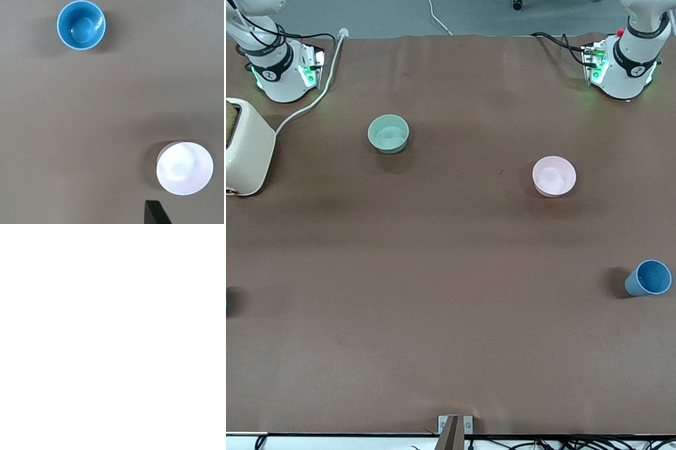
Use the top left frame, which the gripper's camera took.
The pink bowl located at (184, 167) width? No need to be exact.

About 12 cm

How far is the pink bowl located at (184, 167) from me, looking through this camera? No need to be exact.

About 63 cm

